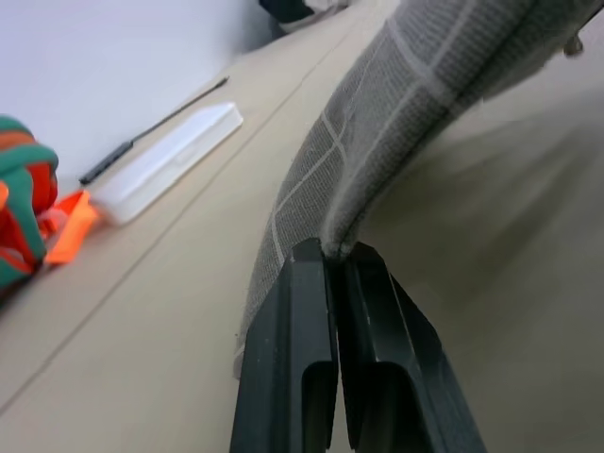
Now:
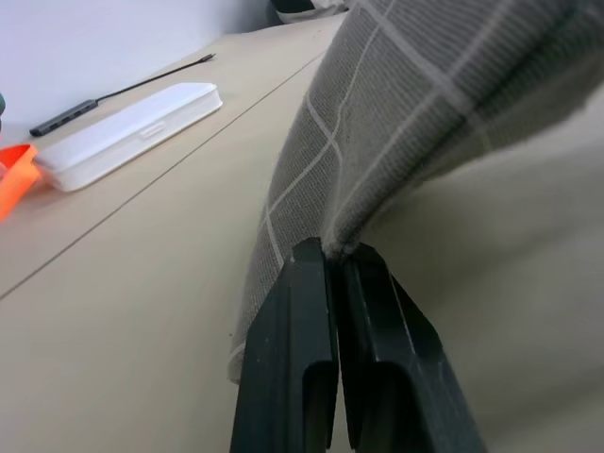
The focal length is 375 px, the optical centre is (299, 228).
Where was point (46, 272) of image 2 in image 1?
[117, 294]
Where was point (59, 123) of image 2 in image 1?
[102, 169]
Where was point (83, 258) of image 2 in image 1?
[146, 276]
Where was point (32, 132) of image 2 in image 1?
[81, 181]
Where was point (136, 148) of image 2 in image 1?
[174, 174]
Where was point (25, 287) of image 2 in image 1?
[102, 309]
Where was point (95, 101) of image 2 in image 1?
[131, 142]
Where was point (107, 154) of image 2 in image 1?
[149, 184]
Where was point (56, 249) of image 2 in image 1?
[121, 274]
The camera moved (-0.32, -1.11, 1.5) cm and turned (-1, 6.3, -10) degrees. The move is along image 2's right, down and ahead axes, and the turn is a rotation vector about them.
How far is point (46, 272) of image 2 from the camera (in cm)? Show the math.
Match in image 1: (117, 294)
Lens distortion: small
Without the rotation = (117, 294) rotated by (1, -6.3, 10) degrees = (55, 253)
Parallax in y = 253 − 272 = -19 px
Pixels from centre = 253 − 228 = 25 px
Depth = (focal length × move down − pixels from centre × move ahead) ÷ parallax = (375 × (-1.11) − 25 × 1.5) ÷ (-19) = (-416.25 − 37.5) ÷ (-19) = -453.75 ÷ (-19) = 23.9 cm
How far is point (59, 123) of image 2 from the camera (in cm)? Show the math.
Match in image 1: (102, 169)
Lens distortion: small
Without the rotation = (102, 169) rotated by (1, -6.3, 10) degrees = (60, 119)
Parallax in y = 119 − 123 = -4 px, too small to triangulate
Depth ≈ 56.8 cm
